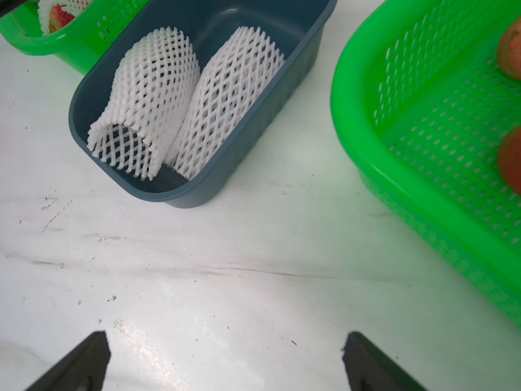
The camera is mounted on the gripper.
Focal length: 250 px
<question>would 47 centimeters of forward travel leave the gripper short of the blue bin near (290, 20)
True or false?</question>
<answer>false</answer>
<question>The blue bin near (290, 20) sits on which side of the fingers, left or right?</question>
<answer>right</answer>
